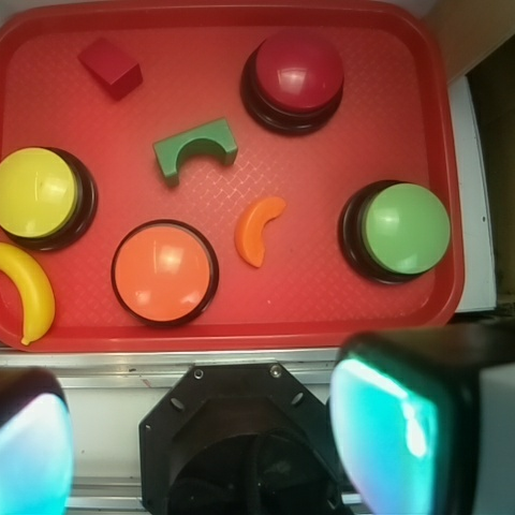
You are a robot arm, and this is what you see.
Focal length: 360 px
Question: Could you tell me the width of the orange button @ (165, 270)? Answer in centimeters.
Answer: roughly 8.3 cm

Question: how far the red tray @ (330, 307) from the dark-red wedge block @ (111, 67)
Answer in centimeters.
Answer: They're about 28.9 cm apart.

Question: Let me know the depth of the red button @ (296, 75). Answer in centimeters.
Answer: 28.4 cm or so.

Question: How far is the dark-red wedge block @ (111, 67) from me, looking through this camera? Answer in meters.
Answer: Close to 0.309 m.

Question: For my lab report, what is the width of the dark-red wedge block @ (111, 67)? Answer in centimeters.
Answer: Just about 3.4 cm.

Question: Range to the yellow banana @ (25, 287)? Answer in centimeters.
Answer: I'd estimate 28.9 cm.

